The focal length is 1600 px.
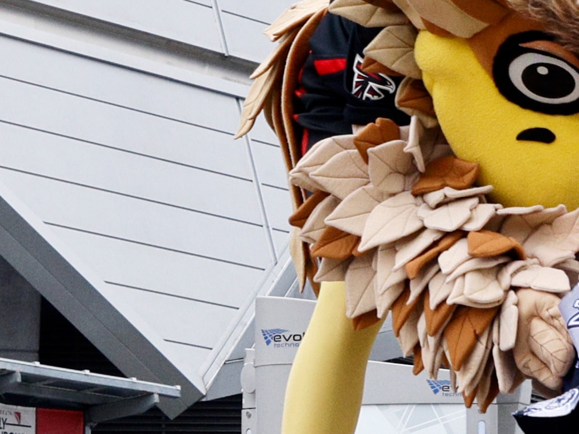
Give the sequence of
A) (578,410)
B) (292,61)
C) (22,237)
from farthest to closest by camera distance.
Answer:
(22,237) → (292,61) → (578,410)

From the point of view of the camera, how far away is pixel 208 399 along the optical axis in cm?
1759

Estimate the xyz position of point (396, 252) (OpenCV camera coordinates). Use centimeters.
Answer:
(18, 6, 275)

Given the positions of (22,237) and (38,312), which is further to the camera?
(38,312)

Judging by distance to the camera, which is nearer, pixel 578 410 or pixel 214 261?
pixel 578 410

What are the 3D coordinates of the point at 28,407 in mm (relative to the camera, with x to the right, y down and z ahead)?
(-2782, 2050, 17527)

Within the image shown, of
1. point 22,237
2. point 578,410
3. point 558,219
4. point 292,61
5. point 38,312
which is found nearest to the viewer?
point 578,410

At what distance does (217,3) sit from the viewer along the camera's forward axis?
17204 mm

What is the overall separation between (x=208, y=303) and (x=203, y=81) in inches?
96.9

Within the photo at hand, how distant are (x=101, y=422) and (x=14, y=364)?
2.58 m

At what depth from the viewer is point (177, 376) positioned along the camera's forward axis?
52.0 ft

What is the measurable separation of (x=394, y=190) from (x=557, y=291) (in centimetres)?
40

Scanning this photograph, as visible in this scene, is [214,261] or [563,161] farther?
[214,261]

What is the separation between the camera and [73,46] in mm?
16511

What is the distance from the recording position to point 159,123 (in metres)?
16.5

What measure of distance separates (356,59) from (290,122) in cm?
29

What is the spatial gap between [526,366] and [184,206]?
546 inches

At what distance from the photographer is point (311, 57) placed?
3.25m

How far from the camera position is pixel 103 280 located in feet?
50.4

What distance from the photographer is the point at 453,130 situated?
9.06ft

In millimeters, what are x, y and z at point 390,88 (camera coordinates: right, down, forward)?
(192, -243, 3054)

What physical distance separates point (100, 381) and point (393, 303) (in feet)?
44.3

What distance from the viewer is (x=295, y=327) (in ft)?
21.2
